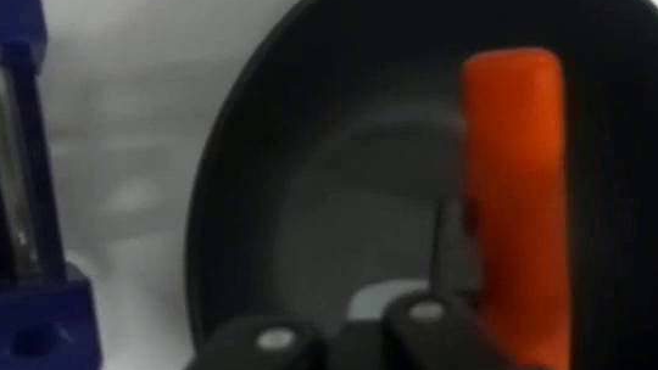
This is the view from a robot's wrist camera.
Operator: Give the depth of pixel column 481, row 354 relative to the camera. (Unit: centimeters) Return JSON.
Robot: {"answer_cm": 10.8}
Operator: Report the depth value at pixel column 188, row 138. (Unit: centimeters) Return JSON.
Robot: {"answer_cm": 27.1}
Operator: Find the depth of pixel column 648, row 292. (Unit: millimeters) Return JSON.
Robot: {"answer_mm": 281}
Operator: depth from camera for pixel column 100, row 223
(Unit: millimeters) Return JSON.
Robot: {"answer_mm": 264}
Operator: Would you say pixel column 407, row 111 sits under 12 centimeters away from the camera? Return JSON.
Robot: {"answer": false}
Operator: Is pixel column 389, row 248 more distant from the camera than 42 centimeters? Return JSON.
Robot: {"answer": false}
